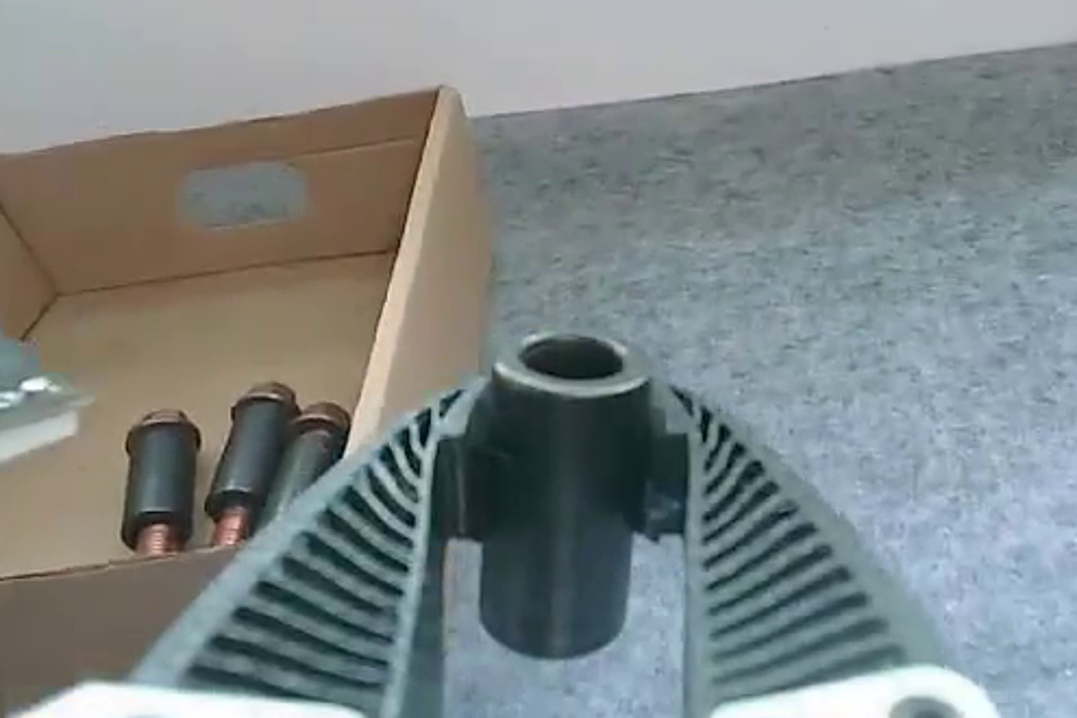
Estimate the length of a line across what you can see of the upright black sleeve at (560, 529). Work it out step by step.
Actual size ≈ 4.2 cm
Edges: (555, 658), (568, 337)
Size in pixels = √((568 − 555)² + (658 − 337)²) = 321 px
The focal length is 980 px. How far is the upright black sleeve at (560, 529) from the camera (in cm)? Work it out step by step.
Distance = focal length × actual size / size in pixels = 980 × 4.2 / 321 = 12.8 cm
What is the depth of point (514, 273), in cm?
38.3
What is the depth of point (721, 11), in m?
0.45
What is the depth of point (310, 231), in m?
0.39
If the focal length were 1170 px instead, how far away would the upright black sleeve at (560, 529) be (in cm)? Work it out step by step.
Distance = focal length × actual size / size in pixels = 1170 × 4.2 / 321 = 15.3 cm
